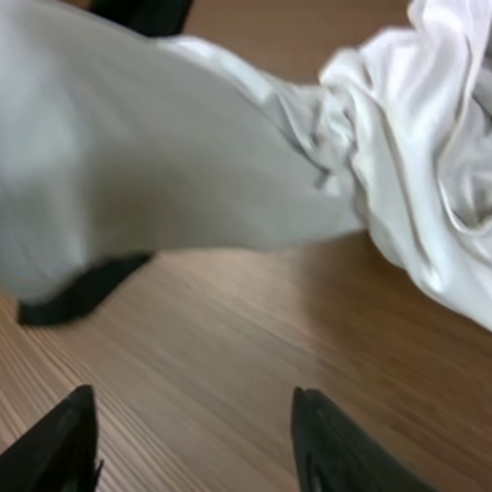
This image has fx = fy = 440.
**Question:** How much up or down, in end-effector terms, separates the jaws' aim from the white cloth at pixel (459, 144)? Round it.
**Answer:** 1 inch up.

